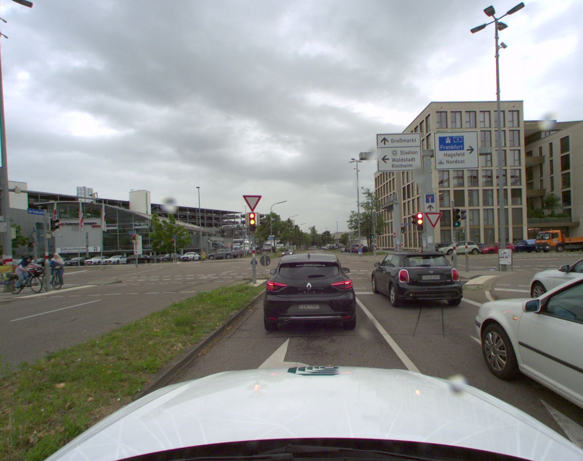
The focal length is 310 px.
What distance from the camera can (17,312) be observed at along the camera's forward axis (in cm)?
898

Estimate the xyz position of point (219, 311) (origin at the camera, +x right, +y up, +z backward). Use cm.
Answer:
(-160, -182, -707)

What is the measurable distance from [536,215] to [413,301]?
69168mm

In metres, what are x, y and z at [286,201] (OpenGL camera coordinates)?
(-0.70, 4.80, -53.79)

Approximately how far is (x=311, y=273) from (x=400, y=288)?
3.09 meters

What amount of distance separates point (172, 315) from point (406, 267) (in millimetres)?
5494

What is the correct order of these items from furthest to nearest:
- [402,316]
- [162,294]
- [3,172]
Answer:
[3,172] > [162,294] > [402,316]

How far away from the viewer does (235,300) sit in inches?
329

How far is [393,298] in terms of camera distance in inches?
302

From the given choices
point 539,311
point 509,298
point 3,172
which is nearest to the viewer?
point 539,311

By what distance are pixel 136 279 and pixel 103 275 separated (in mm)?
7889

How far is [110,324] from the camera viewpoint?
680 centimetres

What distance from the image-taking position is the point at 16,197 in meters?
18.0

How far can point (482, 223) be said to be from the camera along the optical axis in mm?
54489

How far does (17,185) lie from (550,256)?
39.0 m

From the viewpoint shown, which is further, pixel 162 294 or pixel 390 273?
pixel 162 294

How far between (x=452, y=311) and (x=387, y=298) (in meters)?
2.29

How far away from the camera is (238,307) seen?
751 centimetres

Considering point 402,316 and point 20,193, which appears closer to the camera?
point 402,316

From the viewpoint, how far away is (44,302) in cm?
1093

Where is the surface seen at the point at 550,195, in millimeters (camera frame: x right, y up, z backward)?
(50831, 6770, -58868)

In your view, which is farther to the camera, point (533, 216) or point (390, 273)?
point (533, 216)

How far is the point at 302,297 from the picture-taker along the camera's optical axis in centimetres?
537
